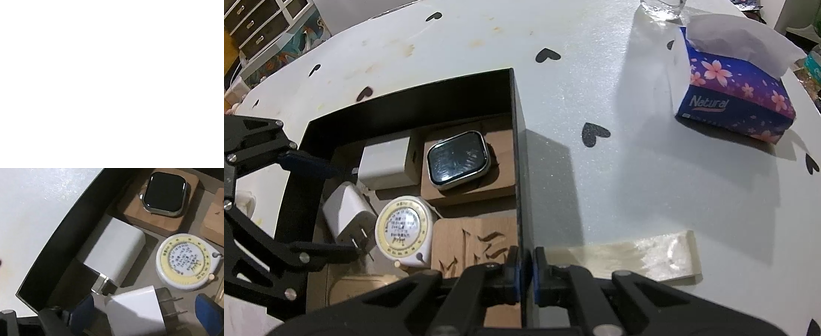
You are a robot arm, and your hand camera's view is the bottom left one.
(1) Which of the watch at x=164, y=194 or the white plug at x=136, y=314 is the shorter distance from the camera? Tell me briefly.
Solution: Looks like the white plug.
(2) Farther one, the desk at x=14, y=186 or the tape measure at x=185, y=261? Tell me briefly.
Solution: The farther one is the desk.
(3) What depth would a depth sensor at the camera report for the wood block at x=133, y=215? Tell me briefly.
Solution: 202 millimetres or so.
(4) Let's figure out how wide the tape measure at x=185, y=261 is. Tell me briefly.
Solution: Best guess: 56 millimetres.
